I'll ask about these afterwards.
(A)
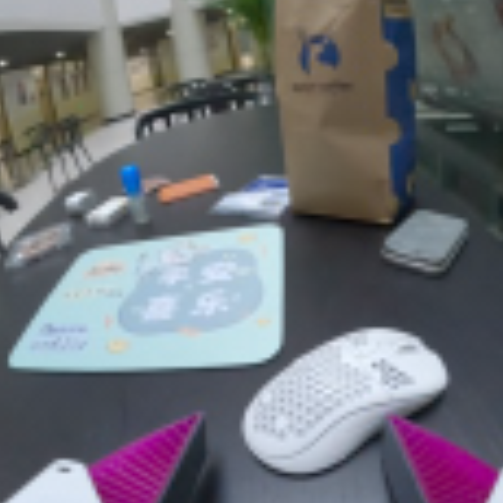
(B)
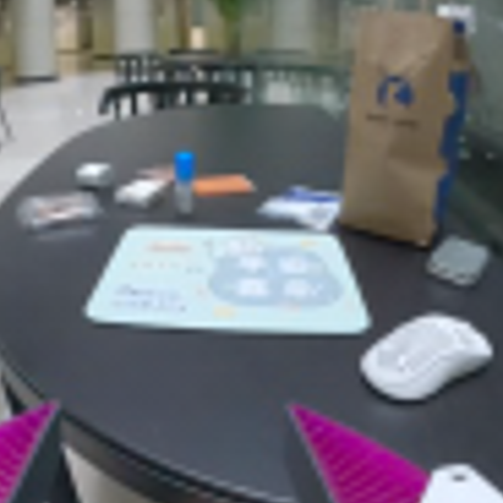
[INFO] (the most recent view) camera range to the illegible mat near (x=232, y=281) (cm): 49
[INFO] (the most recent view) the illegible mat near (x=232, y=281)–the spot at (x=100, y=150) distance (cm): 62
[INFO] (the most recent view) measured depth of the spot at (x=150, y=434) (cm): 30
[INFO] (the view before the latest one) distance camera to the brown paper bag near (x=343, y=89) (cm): 34
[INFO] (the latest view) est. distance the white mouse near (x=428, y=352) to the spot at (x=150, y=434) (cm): 22
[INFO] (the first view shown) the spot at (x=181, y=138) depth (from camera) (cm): 106
